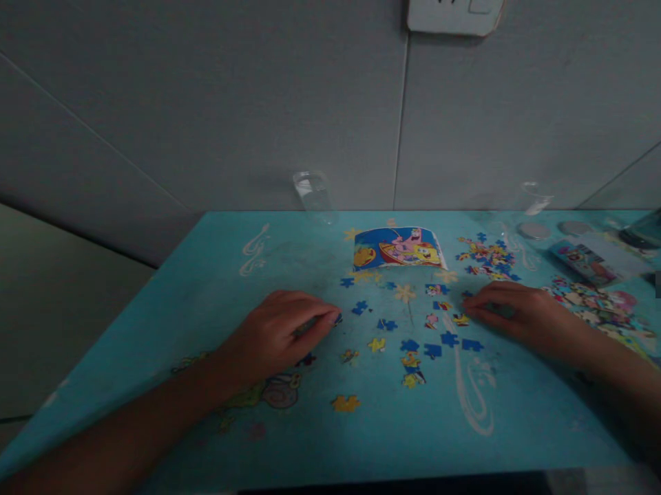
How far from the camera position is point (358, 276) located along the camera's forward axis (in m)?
0.328

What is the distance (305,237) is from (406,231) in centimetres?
17.8

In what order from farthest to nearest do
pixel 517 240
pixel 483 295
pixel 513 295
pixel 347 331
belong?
pixel 517 240, pixel 347 331, pixel 483 295, pixel 513 295

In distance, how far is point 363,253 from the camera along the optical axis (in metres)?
0.343

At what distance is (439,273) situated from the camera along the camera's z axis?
30.4cm

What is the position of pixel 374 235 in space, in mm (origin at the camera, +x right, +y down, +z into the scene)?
(74, -27, 357)

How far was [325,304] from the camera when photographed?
246 millimetres

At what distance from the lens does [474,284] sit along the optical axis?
0.919 feet

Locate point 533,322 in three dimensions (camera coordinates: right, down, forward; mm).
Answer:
(201, 102, 171)

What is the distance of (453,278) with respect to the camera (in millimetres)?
294

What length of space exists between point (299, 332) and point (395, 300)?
135 mm

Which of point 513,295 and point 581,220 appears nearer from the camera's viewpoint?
point 513,295

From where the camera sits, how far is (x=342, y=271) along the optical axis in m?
0.342

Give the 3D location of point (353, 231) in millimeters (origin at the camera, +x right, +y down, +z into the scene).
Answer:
(43, -40, 398)

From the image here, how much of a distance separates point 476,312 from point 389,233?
201mm

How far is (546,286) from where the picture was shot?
9.92 inches

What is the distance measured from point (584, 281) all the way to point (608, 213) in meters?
0.288

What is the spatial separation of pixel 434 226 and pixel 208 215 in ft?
1.436

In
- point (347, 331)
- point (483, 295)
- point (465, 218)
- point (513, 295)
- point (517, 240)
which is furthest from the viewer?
point (465, 218)

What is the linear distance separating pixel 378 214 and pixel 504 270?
26.6 centimetres

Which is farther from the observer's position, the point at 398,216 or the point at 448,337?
the point at 398,216

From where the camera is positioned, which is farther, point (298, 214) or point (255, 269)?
point (298, 214)

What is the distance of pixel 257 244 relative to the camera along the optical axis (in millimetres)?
409
